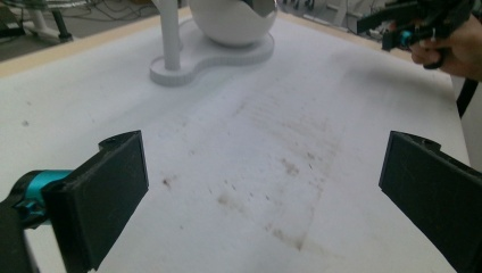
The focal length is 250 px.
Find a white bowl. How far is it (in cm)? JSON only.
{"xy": [227, 21], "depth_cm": 34.2}
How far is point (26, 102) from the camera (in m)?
0.255
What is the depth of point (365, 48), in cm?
51.1
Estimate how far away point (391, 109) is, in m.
0.350
